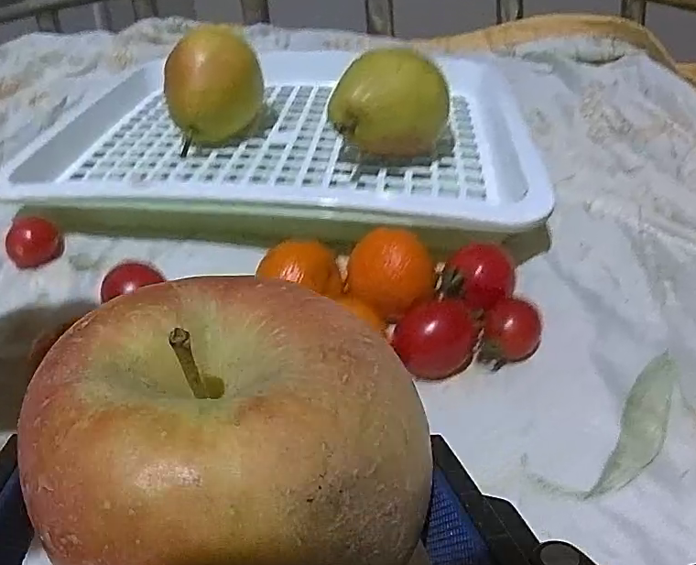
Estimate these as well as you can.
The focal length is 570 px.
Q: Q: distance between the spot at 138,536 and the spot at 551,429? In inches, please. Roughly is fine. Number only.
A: 7
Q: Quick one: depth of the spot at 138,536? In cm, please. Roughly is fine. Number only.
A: 6
